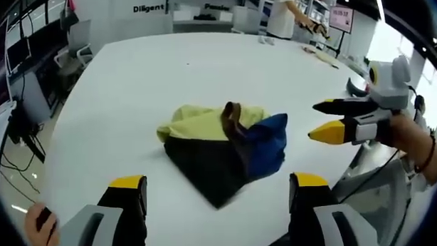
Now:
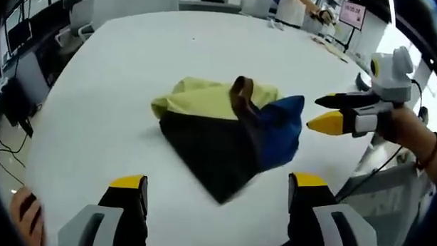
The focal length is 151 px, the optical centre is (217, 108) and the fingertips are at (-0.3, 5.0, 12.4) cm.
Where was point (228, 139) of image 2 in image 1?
[220, 157]
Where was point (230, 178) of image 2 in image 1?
[223, 188]
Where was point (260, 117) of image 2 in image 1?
[247, 136]
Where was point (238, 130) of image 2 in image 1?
[228, 148]
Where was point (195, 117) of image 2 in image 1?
[193, 140]
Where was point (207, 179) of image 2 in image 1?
[205, 189]
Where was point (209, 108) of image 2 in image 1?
[204, 131]
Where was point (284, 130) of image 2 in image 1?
[269, 145]
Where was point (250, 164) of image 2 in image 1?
[238, 176]
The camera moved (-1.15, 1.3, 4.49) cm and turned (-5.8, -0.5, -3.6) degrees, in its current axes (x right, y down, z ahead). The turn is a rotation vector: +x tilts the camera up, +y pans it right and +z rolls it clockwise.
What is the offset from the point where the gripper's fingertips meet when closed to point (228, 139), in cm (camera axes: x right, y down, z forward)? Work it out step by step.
Match in image 1: (220, 157)
Lens distortion: small
Without the rotation = (220, 157) rotated by (5.8, 0.5, 3.6) degrees = (219, 141)
Shift in x = 219 − 228 = -9 px, too small to triangulate
Depth ≈ 19.9 cm
Right of the camera ≈ 1.6 cm
Down from the camera ≈ 4.1 cm
From the fingertips = (right, down, depth) − fingertips = (1.6, 4.1, 19.9) − (-0.3, 5.0, 12.4) = (1.9, -0.9, 7.5) cm
Is that point where the fingertips would close? no
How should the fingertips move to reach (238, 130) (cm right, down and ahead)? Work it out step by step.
Match in image 1: (228, 148)
Lens distortion: small
Without the rotation = (228, 148) rotated by (5.8, 0.5, 3.6) degrees = (227, 133)
Shift in x = 227 − 238 = -11 px
Pixels from centre = 227 − 217 = 10 px
Depth = (focal length × move right − pixels from centre × move ahead) ÷ shift = (151 × (-1.15) − 10 × 4.49) ÷ (-11) = (-173.65 − 44.9) ÷ (-11) = -218.55 ÷ (-11) = 19.9 cm
Right of the camera = (x − centre x) × depth ÷ focal length = (238 − 217) × 19.9 ÷ 151 = 2.8 cm
Down from the camera = (y − centre y) × depth ÷ focal length = (130 − 108) × 19.9 ÷ 151 = 2.9 cm
From the fingertips = (right, down, depth) − fingertips = (2.8, 2.9, 19.9) − (-0.3, 5.0, 12.4) = (3.1, -2.1, 7.5) cm
Is that point where the fingertips would close? no
